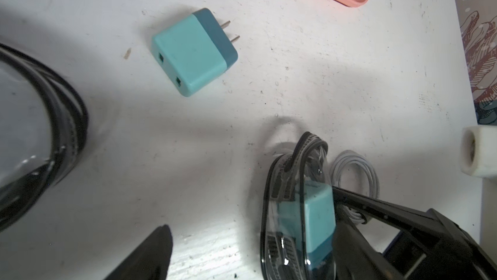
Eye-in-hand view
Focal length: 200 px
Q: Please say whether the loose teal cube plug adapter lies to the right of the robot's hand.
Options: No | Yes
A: No
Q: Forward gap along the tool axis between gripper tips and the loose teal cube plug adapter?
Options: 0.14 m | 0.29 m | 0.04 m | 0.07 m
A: 0.07 m
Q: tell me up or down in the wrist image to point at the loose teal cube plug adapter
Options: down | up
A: up
